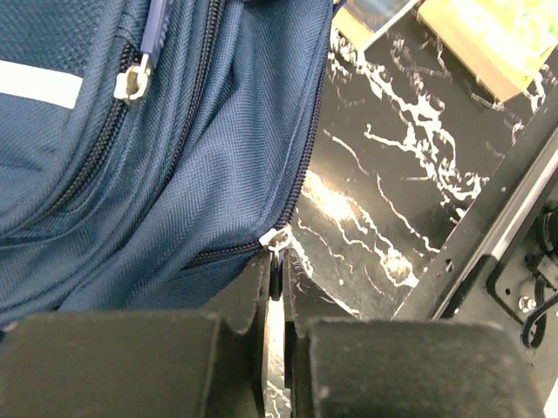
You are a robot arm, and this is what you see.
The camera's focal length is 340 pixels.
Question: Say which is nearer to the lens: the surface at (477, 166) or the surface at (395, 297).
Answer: The surface at (395, 297).

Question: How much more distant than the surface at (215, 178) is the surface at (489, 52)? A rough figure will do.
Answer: 20 cm.

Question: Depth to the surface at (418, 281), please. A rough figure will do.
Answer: 30 cm.

